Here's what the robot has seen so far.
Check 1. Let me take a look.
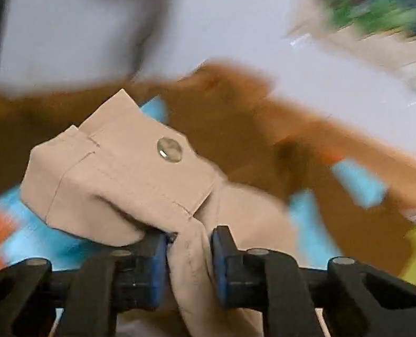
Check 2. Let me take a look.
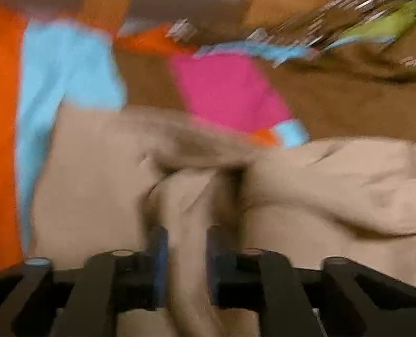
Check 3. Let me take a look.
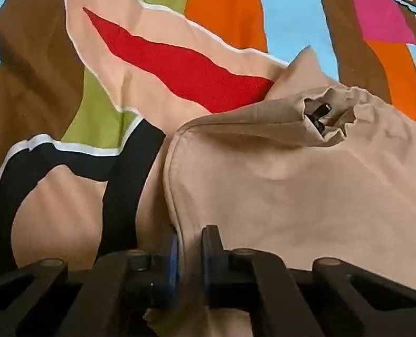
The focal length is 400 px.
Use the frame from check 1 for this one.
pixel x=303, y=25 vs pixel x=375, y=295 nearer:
pixel x=375, y=295
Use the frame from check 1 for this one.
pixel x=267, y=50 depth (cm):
60
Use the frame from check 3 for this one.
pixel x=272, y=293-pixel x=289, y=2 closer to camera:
pixel x=272, y=293
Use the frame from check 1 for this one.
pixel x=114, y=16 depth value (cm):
70
